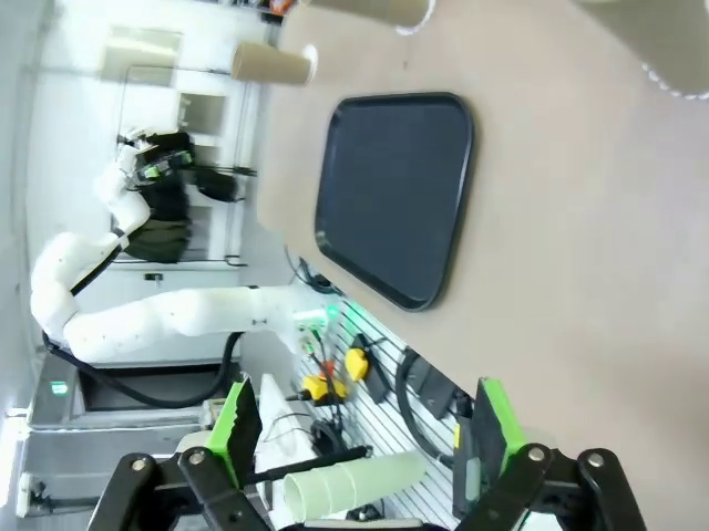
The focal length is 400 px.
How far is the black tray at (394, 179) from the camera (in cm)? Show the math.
Real size ≈ 26.7 cm
Edges: (378, 291), (408, 94)
Size in pixels = √((408 - 378)² + (291 - 94)²) = 199 px
Distance from the camera = focal length × real size / size in pixels = 400 × 26.7 / 199 = 53.7 cm
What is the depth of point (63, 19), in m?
2.591
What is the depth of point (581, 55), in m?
0.279
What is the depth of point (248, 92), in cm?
386.5
